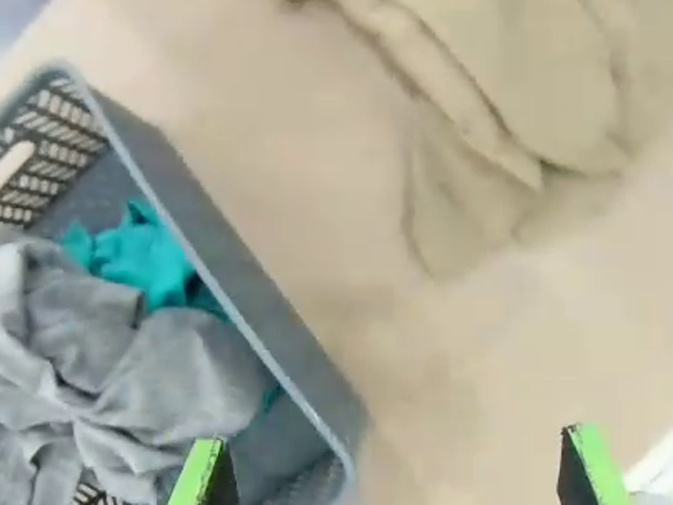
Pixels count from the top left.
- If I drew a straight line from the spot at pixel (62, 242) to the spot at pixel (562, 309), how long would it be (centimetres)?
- 34.9 centimetres
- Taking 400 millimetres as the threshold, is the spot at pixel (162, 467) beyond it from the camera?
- No
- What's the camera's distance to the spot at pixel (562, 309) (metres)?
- 0.390 metres
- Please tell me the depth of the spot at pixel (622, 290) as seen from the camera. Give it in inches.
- 15.0 inches
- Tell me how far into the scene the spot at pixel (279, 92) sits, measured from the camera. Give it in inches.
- 16.7 inches
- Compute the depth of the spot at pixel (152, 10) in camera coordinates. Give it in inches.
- 17.4 inches
